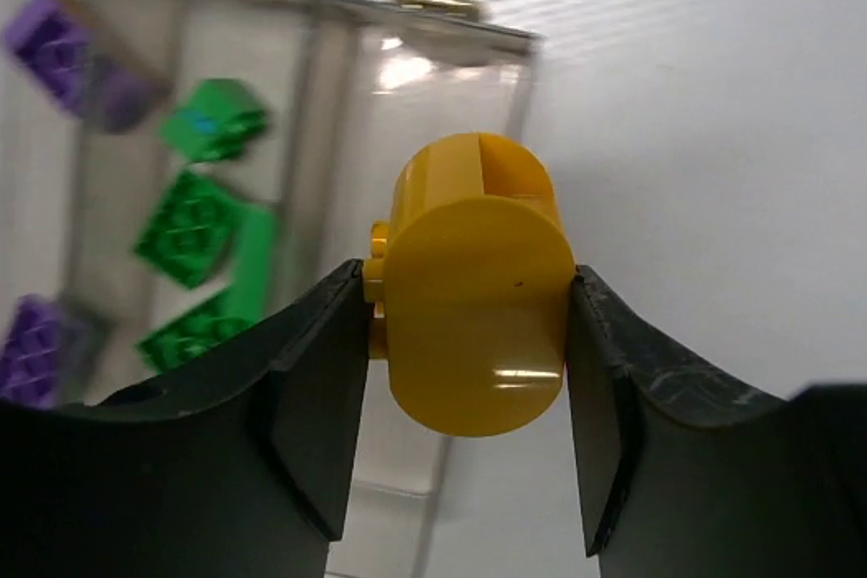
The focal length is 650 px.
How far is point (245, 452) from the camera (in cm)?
7.1
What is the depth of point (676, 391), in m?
0.076
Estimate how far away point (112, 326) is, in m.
0.314
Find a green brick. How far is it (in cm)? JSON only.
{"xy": [203, 326], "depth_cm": 29.2}
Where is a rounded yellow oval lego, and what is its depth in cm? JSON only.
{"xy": [474, 269], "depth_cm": 13.1}
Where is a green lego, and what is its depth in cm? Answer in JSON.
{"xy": [211, 129], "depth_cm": 26.0}
